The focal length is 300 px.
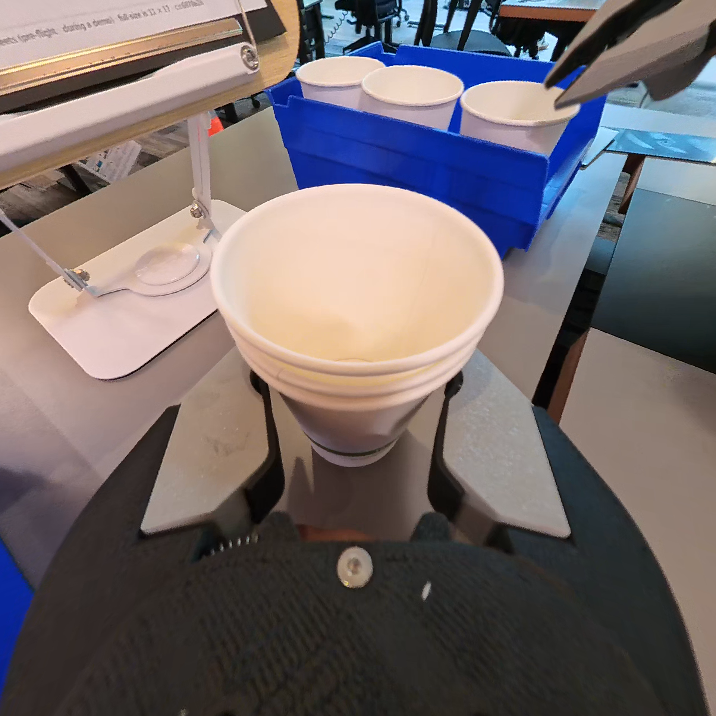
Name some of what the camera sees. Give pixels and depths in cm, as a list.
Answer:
- bin (407, 155): 26.6 cm

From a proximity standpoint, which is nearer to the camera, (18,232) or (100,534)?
(100,534)

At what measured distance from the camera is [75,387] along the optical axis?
23.7 centimetres

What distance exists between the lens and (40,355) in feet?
0.84

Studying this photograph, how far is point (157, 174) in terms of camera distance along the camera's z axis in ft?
1.40

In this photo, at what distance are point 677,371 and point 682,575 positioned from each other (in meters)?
0.14

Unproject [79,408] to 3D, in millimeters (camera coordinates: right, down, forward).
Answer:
(-210, 38, 227)

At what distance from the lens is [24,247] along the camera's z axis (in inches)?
13.46

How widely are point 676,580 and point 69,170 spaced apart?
2.76 m

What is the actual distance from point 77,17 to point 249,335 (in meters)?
0.21

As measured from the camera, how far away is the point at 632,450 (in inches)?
7.68

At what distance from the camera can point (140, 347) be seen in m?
0.25

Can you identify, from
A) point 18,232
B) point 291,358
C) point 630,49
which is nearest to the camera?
point 291,358

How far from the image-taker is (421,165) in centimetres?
26.5

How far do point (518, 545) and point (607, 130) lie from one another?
627 millimetres

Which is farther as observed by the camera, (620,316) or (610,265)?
(610,265)

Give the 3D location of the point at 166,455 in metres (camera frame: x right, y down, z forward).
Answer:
(-0.047, 0.024, 0.073)

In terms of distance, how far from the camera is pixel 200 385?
9.5 cm
